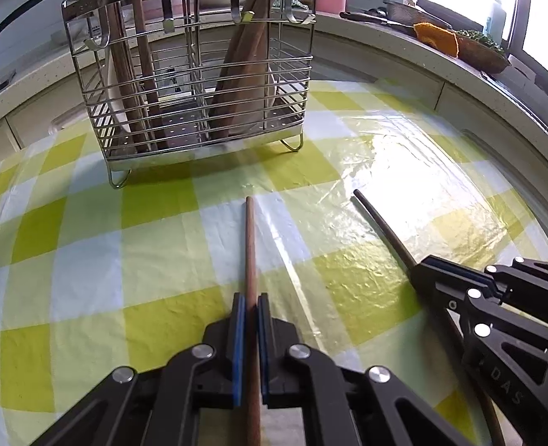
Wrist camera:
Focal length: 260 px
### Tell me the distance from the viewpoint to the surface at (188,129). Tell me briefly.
The scene depth at the surface at (188,129) is 171 mm.

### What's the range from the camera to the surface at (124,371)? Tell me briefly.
The scene depth at the surface at (124,371) is 60 mm.

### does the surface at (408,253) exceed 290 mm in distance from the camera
No

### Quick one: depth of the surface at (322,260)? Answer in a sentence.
In camera coordinates, the surface at (322,260) has a depth of 151 mm.

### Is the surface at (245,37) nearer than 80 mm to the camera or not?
No

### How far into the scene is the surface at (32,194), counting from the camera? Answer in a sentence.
The photo places the surface at (32,194) at a depth of 169 mm.

